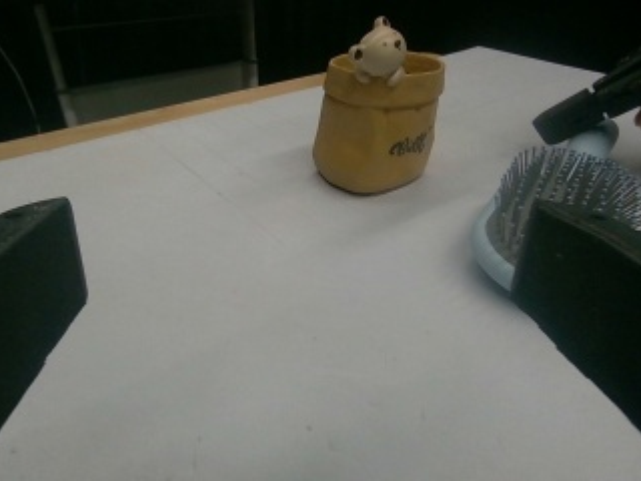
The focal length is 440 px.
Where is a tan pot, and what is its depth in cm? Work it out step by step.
Position in the image: (375, 137)
Edge pixels: (321, 111), (434, 130)
Span in the image = sqrt((434 - 321)**2 + (130 - 111)**2) = 115 px
Actual span ~ 7.6 cm
Distance from the camera = focal length * actual span / span in the image = 440 * 7.6 / 115 = 29.1 cm
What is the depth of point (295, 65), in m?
2.354
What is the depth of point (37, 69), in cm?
142.8
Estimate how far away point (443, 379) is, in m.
0.175
